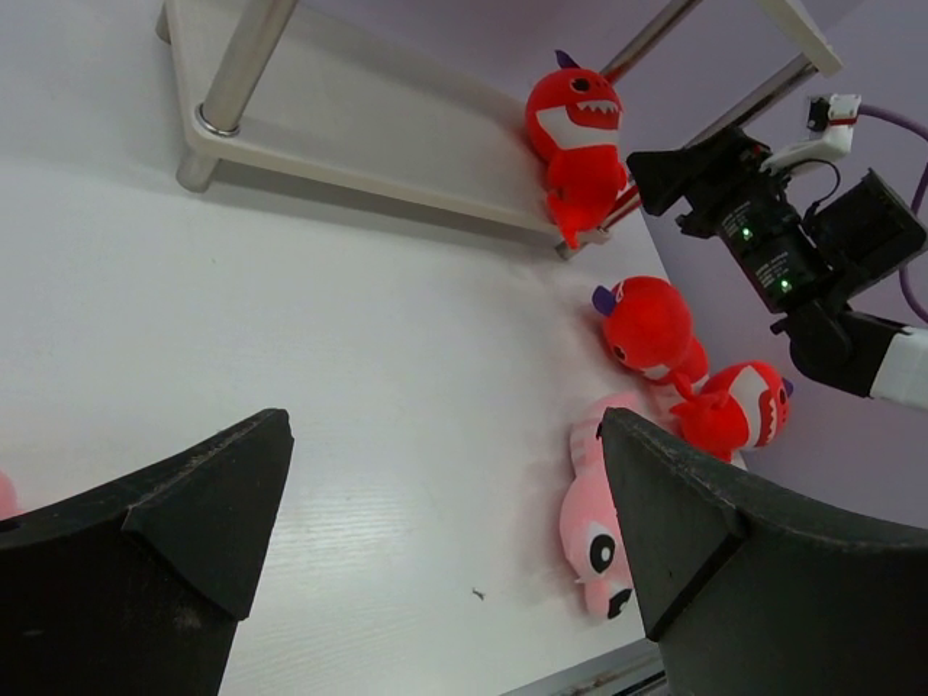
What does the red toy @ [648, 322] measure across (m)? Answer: Around 0.097 m across.
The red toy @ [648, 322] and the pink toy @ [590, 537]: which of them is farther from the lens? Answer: The red toy sits farther back.
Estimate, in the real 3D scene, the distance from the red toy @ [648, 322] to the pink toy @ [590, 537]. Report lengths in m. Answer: Estimated: 0.281 m.
